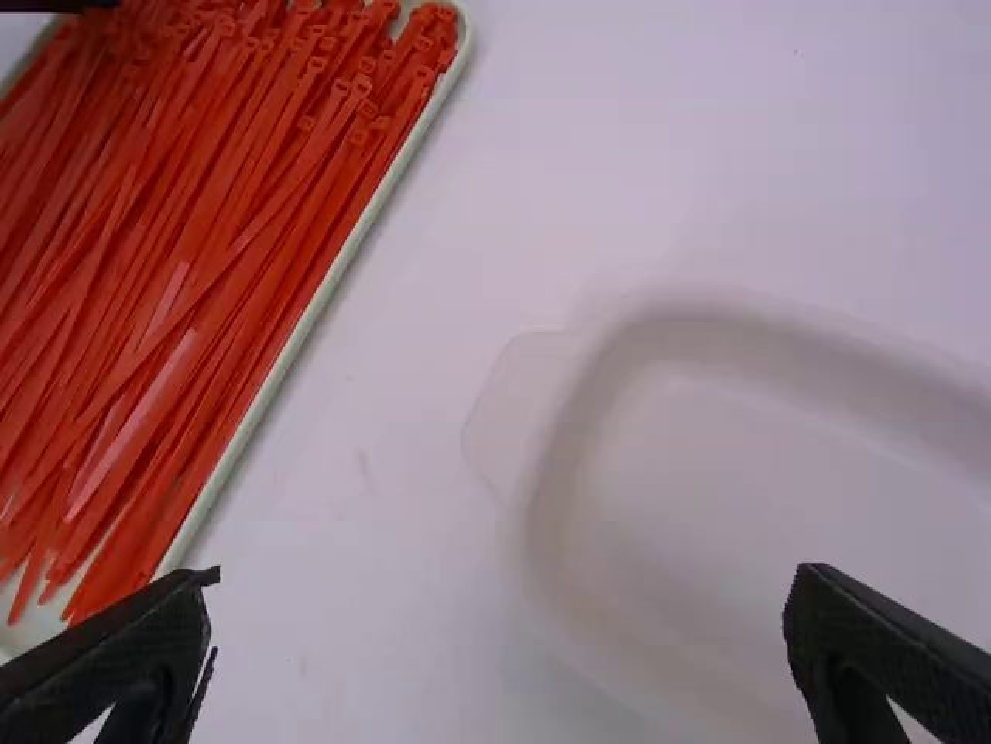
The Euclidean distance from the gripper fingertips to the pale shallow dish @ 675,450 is 16.7 cm.
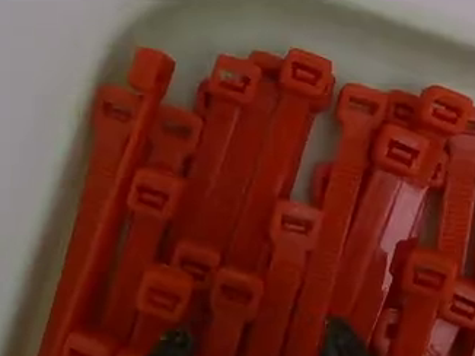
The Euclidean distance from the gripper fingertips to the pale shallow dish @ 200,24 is 6.3 cm.
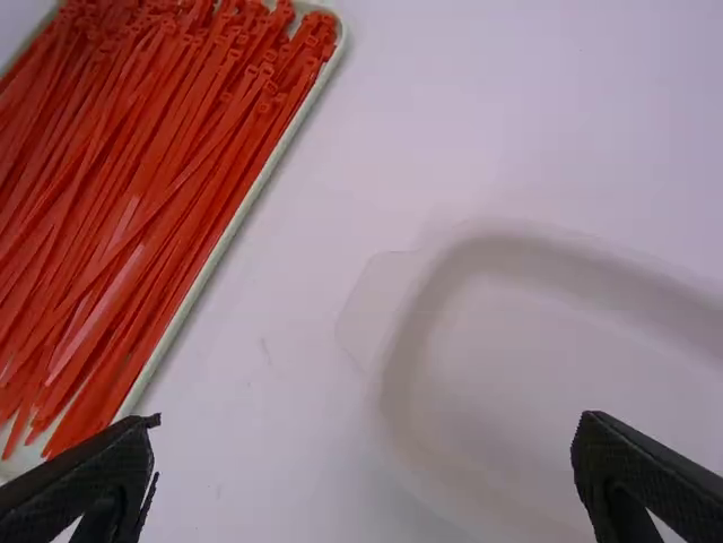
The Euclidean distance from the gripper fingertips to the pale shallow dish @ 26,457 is 26.7 cm.
